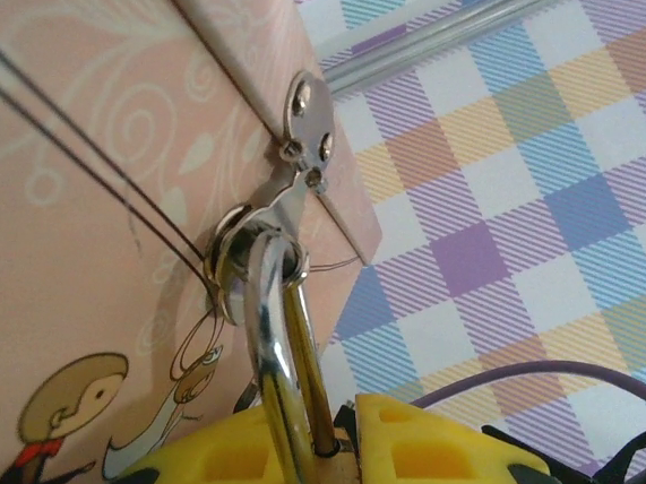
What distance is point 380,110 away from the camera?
2.343ft

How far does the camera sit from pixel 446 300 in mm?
645

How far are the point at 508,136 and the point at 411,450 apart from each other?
2.244 ft

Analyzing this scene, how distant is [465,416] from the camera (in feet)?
2.011

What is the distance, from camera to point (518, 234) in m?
0.641

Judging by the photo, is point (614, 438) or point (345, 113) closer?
point (614, 438)

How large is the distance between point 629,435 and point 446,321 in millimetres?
274

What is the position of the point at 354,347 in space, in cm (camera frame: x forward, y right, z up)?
(65.6, 4.7, -15.7)

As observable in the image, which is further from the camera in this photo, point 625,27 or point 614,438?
point 625,27

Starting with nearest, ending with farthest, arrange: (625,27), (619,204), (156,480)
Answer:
(156,480), (619,204), (625,27)

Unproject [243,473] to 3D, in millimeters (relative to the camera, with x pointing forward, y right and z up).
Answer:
(71, -13, -37)

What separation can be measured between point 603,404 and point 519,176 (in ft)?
1.093

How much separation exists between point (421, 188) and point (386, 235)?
0.091 m

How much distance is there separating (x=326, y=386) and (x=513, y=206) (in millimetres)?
382

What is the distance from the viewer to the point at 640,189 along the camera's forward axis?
2.027 feet

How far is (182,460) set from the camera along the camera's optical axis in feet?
0.215

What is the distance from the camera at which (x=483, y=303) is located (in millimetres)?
634

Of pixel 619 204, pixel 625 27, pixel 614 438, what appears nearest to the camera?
pixel 614 438

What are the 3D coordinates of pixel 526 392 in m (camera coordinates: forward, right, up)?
(0.603, 0.281, -0.209)

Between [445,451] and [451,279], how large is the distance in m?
0.604

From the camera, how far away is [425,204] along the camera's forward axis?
0.675 m

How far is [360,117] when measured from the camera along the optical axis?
719 millimetres

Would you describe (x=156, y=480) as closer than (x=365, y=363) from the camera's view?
Yes
